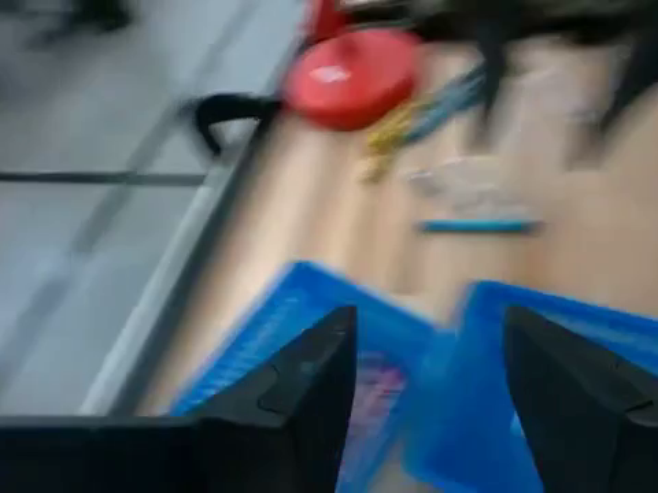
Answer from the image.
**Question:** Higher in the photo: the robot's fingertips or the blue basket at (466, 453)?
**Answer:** the robot's fingertips

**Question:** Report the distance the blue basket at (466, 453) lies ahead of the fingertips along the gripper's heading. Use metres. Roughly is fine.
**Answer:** 0.11 metres

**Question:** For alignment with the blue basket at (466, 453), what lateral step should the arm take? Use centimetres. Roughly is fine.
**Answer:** 3 centimetres right

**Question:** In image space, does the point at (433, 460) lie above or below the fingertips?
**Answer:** below

